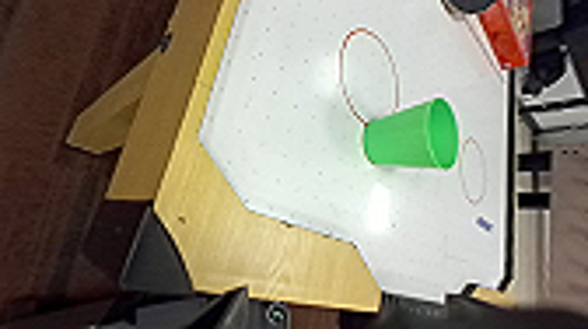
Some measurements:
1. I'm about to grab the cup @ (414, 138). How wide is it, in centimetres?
Approx. 5.8 cm.
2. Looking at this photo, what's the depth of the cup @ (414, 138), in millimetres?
Approx. 314 mm.
